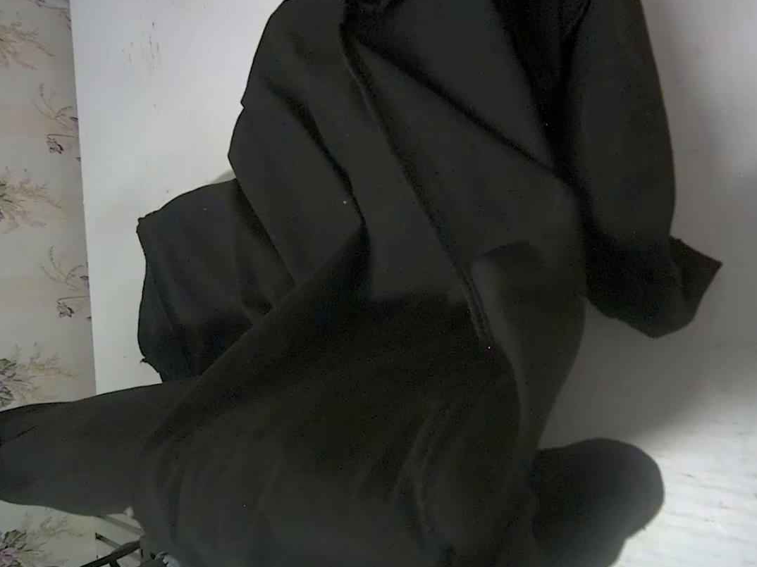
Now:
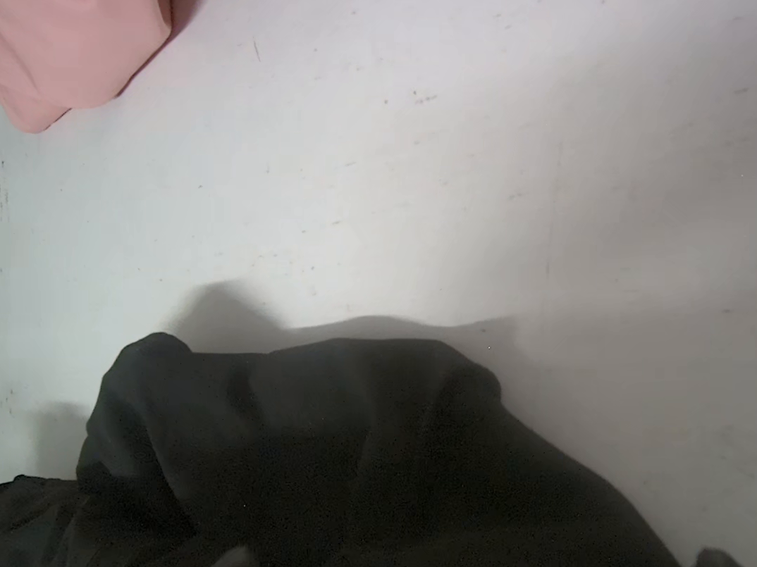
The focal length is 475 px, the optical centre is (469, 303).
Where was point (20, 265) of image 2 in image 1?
[172, 88]
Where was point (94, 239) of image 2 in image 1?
[235, 21]
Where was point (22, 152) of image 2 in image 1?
[172, 1]
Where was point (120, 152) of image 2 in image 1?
out of view
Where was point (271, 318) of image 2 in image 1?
out of view
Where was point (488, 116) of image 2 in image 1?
out of view
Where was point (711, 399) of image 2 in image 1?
out of view
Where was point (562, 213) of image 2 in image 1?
out of view
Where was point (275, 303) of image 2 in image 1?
out of view
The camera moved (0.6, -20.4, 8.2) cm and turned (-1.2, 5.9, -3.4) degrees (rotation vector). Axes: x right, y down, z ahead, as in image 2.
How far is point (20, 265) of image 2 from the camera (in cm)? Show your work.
Same point in image 1: (172, 88)
Lens distortion: small, but non-square pixels can throw off triangulation
Depth ≈ 35.6 cm
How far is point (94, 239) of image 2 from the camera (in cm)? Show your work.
Same point in image 1: (235, 21)
Lens distortion: small, but non-square pixels can throw off triangulation
Depth ≈ 28.5 cm
